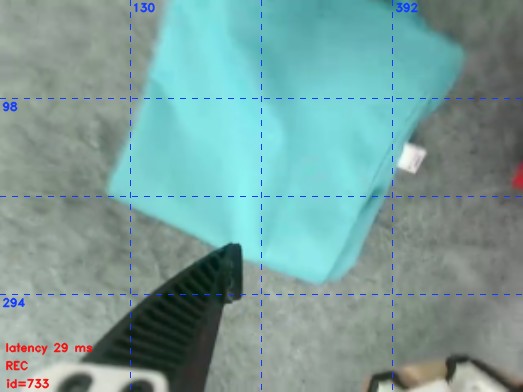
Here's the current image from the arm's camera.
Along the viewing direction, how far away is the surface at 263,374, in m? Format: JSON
{"value_m": 0.279}

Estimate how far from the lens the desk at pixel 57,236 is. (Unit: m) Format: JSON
{"value_m": 0.254}

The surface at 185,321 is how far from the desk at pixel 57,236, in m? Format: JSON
{"value_m": 0.202}

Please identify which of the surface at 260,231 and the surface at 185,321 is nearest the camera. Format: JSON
{"value": "surface at 185,321"}

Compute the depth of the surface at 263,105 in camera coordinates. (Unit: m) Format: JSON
{"value_m": 0.208}

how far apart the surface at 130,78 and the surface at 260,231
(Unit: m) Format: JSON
{"value_m": 0.120}

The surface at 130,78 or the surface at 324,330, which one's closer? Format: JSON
{"value": "surface at 130,78"}

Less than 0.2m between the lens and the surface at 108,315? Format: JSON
{"value": false}

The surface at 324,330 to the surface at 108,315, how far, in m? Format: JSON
{"value_m": 0.157}

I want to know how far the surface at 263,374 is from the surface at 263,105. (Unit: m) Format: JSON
{"value_m": 0.199}

